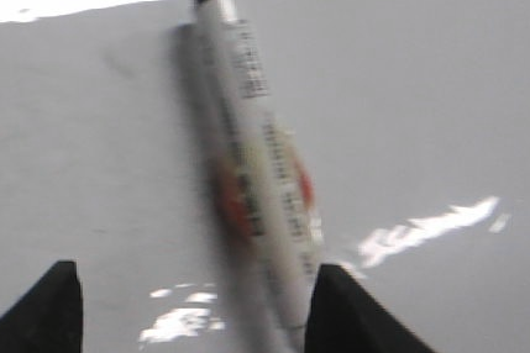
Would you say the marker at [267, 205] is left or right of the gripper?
Right
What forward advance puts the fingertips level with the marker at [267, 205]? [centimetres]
5.0 cm
